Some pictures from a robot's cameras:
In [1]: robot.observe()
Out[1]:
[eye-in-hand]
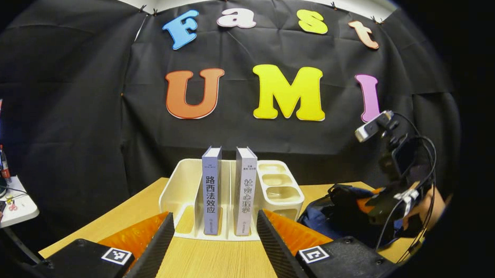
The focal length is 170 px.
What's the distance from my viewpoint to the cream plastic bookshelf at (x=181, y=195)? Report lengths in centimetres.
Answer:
48.2 centimeters
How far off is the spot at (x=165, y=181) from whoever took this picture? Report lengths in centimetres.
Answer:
67.4 centimeters
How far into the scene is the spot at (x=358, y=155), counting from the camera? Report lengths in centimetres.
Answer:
72.5 centimeters
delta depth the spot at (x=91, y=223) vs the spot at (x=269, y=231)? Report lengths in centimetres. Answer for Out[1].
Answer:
13.4 centimeters
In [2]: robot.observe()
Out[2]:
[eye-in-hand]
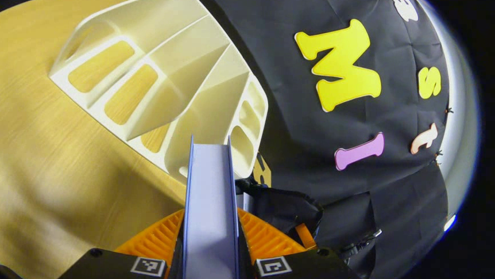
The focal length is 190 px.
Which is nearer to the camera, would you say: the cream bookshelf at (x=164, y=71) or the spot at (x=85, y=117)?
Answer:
the spot at (x=85, y=117)
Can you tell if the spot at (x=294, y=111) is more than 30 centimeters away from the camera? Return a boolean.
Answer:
true
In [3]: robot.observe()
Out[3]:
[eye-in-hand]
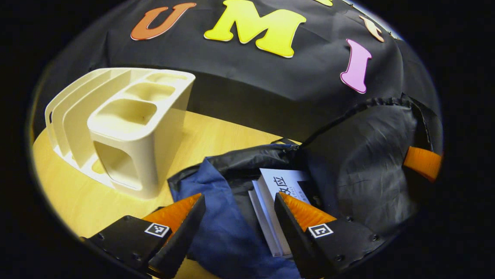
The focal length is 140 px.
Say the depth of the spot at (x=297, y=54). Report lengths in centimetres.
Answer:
39.0 centimeters
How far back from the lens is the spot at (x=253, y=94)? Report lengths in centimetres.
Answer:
46.5 centimeters
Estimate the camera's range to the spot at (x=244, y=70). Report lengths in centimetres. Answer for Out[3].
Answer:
42.1 centimeters
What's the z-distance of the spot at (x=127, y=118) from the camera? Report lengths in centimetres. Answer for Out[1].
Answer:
69.7 centimeters
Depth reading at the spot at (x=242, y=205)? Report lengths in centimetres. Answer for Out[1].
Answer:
34.4 centimeters
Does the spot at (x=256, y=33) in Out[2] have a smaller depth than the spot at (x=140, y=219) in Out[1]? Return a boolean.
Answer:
false
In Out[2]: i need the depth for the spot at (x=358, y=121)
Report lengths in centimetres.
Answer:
69.6 centimeters
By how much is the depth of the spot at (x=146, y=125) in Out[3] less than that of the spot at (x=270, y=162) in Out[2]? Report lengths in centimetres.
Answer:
77.4 centimeters
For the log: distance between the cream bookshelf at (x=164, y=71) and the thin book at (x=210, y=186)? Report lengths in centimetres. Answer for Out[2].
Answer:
33.6 centimeters
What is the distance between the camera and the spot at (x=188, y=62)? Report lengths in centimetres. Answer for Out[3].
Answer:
38.9 centimeters
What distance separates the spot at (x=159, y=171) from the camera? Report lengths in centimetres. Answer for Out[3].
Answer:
18.2 centimeters
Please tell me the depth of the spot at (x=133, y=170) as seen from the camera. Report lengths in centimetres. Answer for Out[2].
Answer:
24.1 centimeters
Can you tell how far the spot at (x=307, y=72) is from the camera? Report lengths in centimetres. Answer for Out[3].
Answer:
41.5 centimeters
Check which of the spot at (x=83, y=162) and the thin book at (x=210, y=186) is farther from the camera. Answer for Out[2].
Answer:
the spot at (x=83, y=162)
